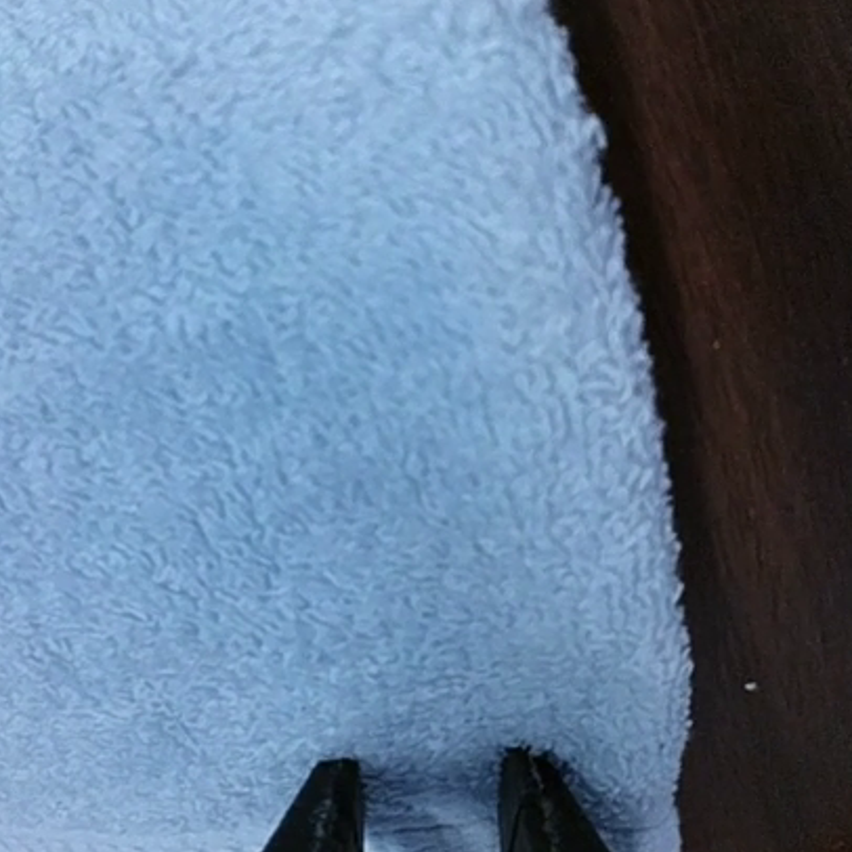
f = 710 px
If I want the jaws centered on the blue towel at pixel [204, 448] vertically in the wrist view, how far up or down do I go? A rough figure will do.

Up 0.06 m

For alignment with the blue towel at pixel [204, 448], would you move the gripper left or right?

Left

